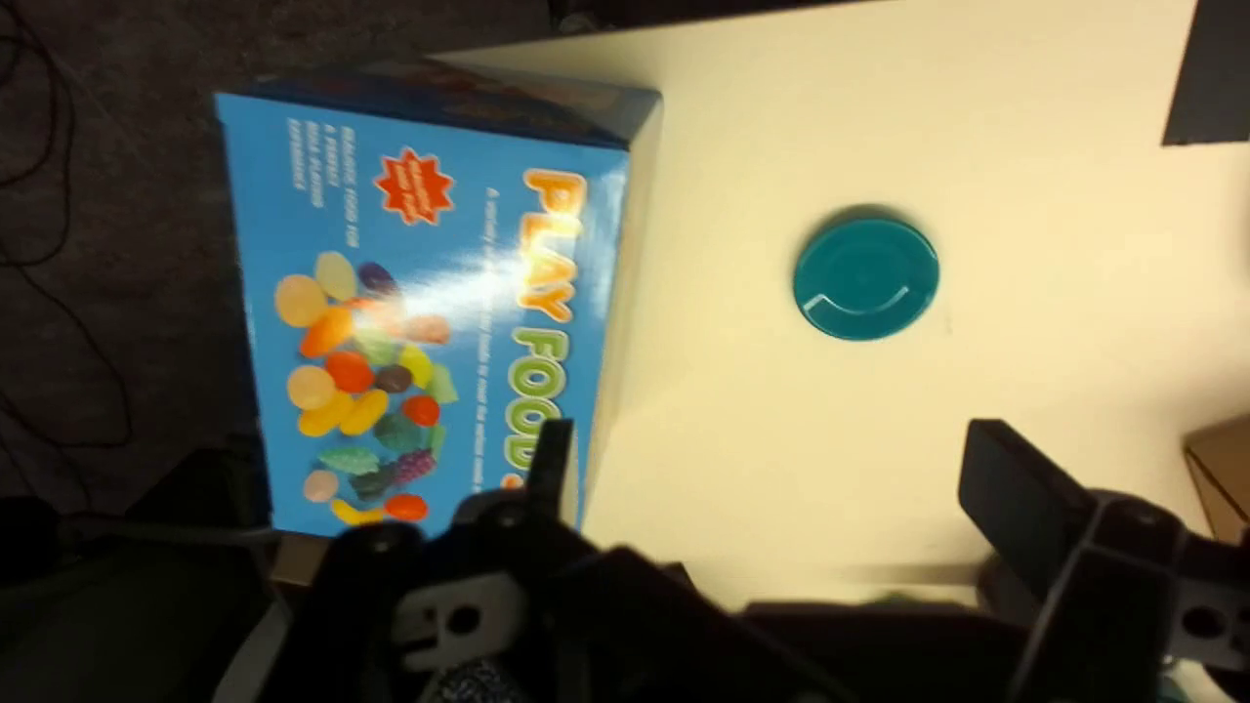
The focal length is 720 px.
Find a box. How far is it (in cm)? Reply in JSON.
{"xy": [440, 193], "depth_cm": 36.2}
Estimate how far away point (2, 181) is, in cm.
162.4
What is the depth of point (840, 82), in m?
0.466
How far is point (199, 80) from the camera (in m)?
1.444
